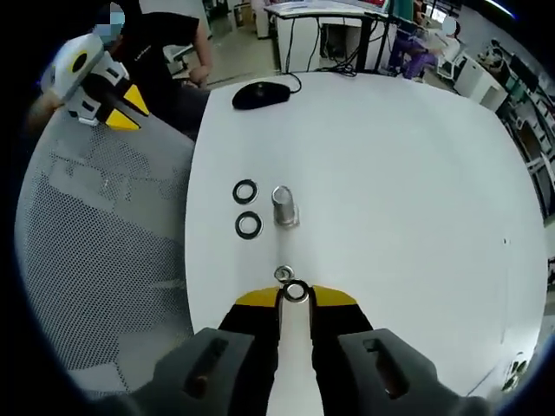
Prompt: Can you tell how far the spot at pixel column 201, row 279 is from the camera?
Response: Somewhere near 20.4 centimetres.

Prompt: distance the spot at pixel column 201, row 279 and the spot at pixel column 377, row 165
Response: 28.7 centimetres or so.

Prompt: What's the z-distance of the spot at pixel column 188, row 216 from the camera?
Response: About 23.6 centimetres from the camera.

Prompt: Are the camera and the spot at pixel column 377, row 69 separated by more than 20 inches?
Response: Yes

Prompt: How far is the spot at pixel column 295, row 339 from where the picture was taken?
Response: The camera is 17.1 centimetres from the spot at pixel column 295, row 339.

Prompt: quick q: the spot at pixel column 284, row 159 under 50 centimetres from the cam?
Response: Yes

